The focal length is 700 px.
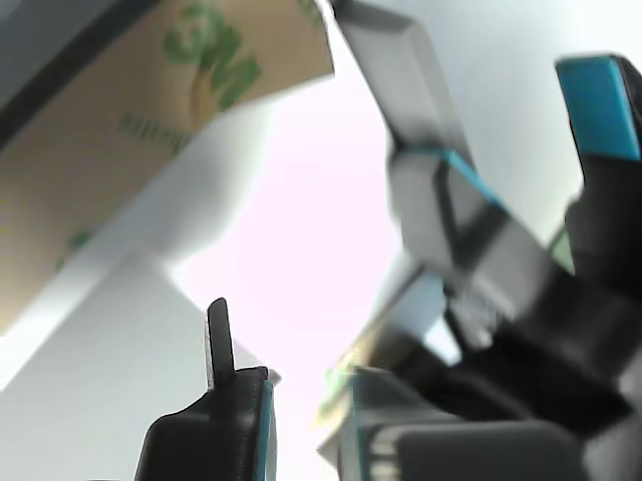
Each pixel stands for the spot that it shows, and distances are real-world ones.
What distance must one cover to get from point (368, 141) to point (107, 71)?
0.07 metres

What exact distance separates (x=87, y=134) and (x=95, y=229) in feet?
0.07

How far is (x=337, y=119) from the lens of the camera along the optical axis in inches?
6.01

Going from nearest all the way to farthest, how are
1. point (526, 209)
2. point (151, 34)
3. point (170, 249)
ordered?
point (151, 34) < point (170, 249) < point (526, 209)

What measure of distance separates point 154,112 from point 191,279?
45 mm

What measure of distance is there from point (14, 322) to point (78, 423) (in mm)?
41

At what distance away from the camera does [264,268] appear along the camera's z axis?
0.542 ft

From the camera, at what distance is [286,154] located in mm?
149

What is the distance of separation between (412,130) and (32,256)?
0.09 metres

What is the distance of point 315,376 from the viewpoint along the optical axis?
8.18 inches

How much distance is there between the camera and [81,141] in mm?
111

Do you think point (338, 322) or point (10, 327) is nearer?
point (10, 327)

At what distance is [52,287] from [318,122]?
67 millimetres

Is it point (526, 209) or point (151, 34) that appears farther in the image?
point (526, 209)

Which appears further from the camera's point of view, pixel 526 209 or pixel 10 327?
pixel 526 209

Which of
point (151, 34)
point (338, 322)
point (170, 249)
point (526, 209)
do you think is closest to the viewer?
point (151, 34)

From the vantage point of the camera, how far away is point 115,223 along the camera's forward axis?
0.13 m

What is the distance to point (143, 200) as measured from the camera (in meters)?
0.13

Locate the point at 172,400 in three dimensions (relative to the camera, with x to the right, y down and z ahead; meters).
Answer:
(-0.041, 0.037, 0.171)

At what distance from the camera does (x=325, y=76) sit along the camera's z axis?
5.63 inches

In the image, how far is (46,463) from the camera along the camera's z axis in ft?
0.50

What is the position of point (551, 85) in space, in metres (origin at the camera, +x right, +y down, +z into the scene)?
(0.140, -0.109, 0.410)

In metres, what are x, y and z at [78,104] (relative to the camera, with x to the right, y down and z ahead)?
(-0.042, -0.025, 0.106)
